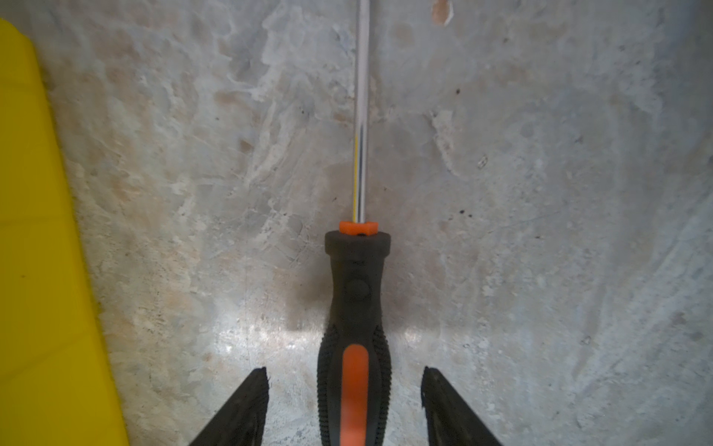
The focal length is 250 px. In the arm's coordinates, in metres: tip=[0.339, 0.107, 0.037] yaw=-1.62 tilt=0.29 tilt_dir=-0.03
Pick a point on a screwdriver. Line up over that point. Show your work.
Screwdriver: pixel (355, 293)
Where the gripper would land: (350, 372)
Gap right in the image ≈ 0.002 m
Gap up in the image ≈ 0.029 m
Image right, in the arm's axes = (cos(yaw), sin(yaw)) = (cos(-1.62), sin(-1.62)) = (-0.049, -0.999)
Image up, in the arm's axes = (-sin(yaw), cos(yaw)) = (0.999, -0.049)
Move = gap right × image right + gap up × image up = 0.002 × (-0.049, -0.999) + 0.029 × (0.999, -0.049) = (0.029, -0.003) m
Goal = tip + move = (0.339, 0.107) + (0.029, -0.003) = (0.368, 0.104) m
Length of the move = √(0.029² + (-0.003)²) = 0.029 m
Lined up to begin with (within 0.02 m)? 0.029 ≥ 0.02, so no
